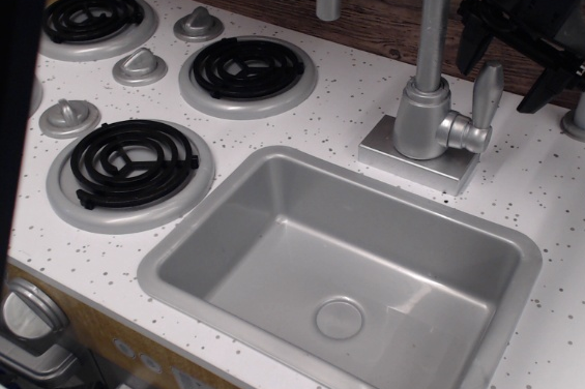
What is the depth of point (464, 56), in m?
0.441
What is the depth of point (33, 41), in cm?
12.9
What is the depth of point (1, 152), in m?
0.137
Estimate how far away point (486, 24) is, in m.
0.415
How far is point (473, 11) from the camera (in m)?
0.414
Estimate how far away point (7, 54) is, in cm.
12.7
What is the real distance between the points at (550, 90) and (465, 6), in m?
0.080
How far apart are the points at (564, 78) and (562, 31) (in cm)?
2.9
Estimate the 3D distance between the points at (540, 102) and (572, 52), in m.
0.039
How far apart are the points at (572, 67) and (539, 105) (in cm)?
3.6
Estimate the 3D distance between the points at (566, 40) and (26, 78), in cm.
34.7
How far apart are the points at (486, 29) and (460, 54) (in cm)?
3.2
